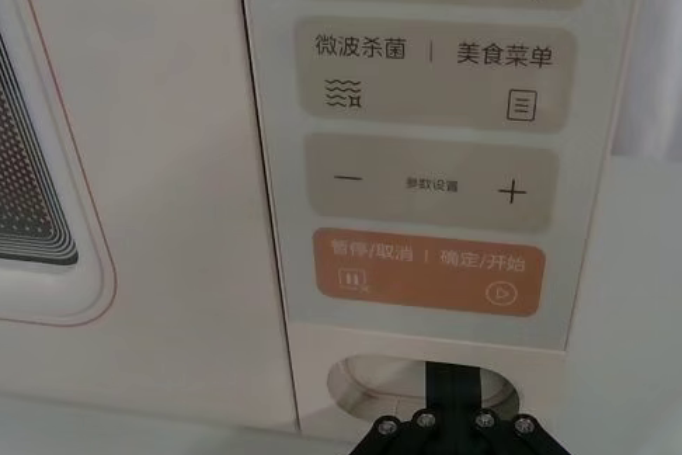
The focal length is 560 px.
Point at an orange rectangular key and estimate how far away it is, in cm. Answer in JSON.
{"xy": [427, 270], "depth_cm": 14.3}
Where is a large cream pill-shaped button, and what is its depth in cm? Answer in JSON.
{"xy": [376, 381], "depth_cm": 17.1}
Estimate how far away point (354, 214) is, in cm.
13.8
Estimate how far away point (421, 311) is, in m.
0.150
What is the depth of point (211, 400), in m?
0.184
